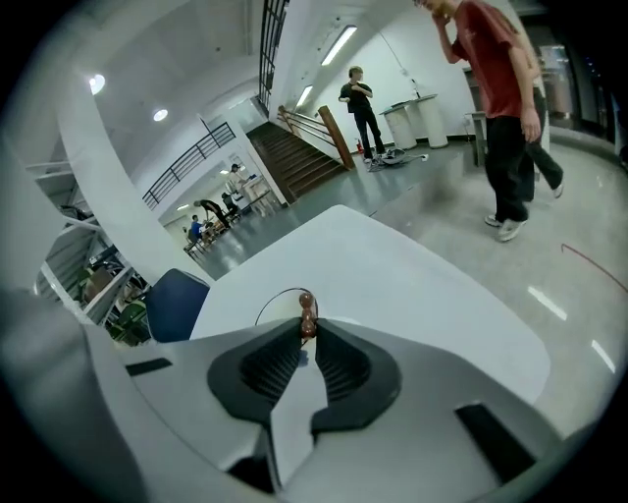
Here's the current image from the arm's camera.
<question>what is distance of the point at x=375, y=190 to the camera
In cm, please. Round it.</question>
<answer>about 140 centimeters</answer>
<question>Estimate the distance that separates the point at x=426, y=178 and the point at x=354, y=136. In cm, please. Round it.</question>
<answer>about 319 centimeters</answer>
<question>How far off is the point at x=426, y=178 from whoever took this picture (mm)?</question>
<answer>about 1107 millimeters</answer>
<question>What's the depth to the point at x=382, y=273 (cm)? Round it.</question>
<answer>about 23 centimeters</answer>
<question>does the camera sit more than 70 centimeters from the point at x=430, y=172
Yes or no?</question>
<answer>yes</answer>
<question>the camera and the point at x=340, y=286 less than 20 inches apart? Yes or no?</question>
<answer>yes</answer>
